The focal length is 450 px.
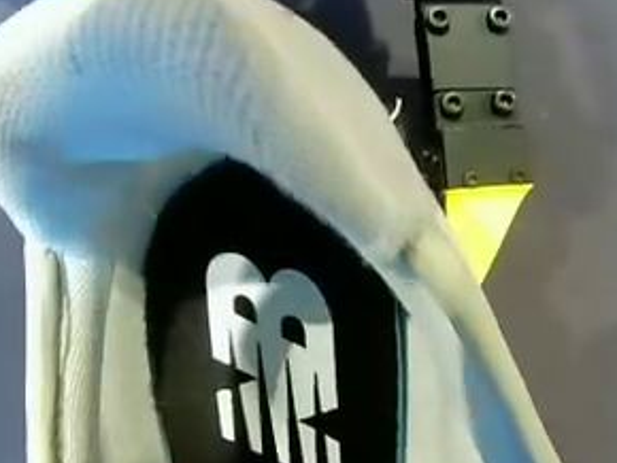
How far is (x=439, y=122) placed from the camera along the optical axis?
9.3cm

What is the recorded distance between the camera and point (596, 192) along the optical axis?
0.136 m

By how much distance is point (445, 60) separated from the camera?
9.1 cm

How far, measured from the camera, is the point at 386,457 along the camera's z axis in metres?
0.097

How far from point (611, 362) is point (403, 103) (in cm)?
11.6

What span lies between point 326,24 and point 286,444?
15.6 cm

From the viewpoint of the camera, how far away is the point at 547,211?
137mm

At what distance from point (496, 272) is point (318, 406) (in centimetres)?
7.3

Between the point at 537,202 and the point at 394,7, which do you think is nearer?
the point at 537,202

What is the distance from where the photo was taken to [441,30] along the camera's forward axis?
0.090 metres

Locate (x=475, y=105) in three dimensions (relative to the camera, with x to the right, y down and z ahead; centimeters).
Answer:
(3.5, -2.9, 9.2)

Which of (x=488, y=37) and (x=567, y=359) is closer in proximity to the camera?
(x=488, y=37)

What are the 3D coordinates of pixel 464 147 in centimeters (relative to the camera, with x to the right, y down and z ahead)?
(3.3, -1.9, 9.1)

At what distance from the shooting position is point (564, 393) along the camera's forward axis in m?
0.120

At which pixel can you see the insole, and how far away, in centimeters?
[275,383], 10.4 centimeters

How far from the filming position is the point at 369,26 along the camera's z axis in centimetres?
16.7

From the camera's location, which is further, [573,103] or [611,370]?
[573,103]

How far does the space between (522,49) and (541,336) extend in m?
0.113
